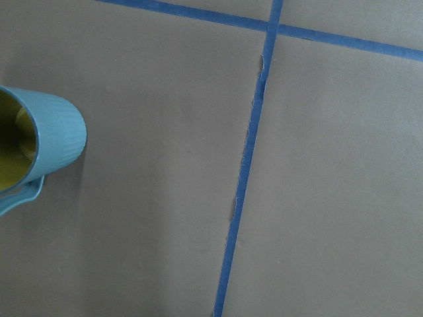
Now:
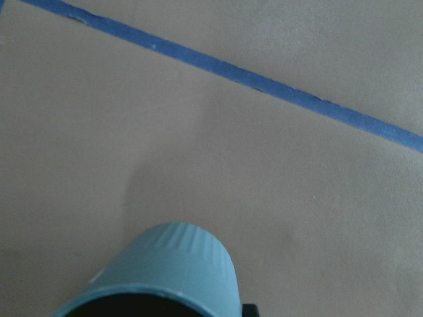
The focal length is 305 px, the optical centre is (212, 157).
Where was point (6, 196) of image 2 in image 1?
out of view
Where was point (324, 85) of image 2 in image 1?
out of view
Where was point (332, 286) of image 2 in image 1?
[142, 118]
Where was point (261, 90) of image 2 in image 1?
out of view
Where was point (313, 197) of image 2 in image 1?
[116, 60]
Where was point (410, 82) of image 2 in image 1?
out of view
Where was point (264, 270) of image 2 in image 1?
[97, 116]
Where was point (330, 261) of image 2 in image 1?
[137, 101]
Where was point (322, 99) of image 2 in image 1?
out of view
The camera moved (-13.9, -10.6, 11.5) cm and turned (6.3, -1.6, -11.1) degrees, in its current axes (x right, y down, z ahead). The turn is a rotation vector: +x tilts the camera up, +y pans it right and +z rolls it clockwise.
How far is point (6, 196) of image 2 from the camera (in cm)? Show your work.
Match in image 1: out of view, so can't triangulate
Depth by eye ≈ 21.1 cm
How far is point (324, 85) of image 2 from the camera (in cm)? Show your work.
Match in image 1: out of view, so can't triangulate
Depth by eye ≈ 20.4 cm
